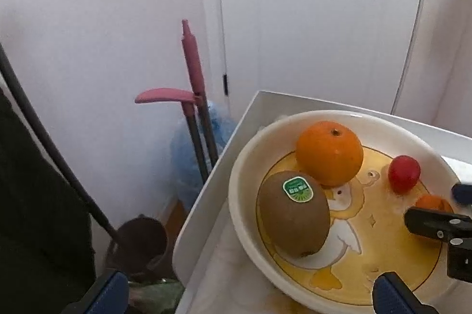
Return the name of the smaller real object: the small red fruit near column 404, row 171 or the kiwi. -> the small red fruit
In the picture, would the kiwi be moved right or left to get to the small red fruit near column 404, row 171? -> right
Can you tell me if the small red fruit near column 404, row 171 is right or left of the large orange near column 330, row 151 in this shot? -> right
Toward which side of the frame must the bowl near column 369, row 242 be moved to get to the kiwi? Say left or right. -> left
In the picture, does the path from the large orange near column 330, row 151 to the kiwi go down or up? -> down
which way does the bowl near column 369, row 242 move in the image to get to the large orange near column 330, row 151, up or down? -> up
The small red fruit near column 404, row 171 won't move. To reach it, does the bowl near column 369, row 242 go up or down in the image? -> up
